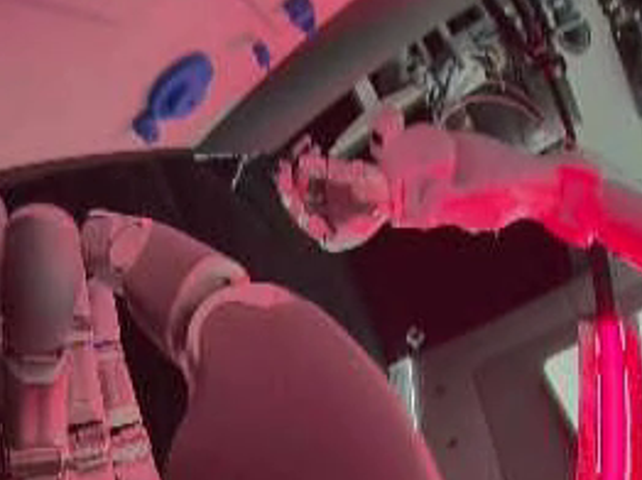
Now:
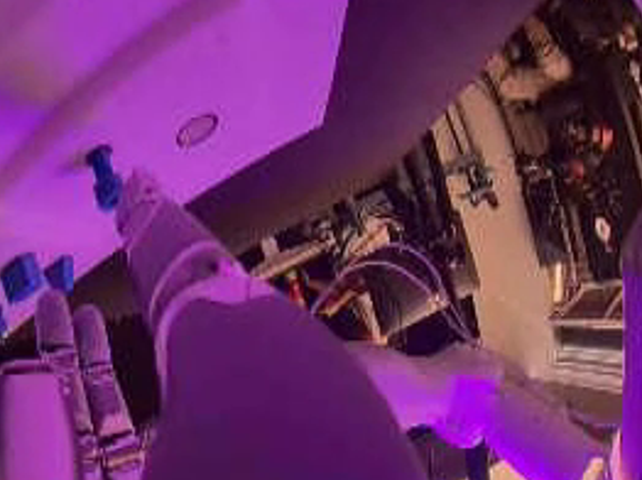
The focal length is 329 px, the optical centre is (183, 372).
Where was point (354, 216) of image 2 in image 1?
[453, 51]
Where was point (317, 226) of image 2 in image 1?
[413, 70]
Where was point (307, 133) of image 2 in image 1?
out of view
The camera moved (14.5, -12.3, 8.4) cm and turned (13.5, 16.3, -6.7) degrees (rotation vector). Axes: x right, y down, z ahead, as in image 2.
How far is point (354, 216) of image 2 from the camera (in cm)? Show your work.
Match in image 1: (453, 51)
Lens distortion: too large to triangulate
Depth by eye ≈ 110.2 cm
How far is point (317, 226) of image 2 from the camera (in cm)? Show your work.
Match in image 1: (413, 70)
Lens distortion: too large to triangulate
Depth by eye ≈ 146.4 cm
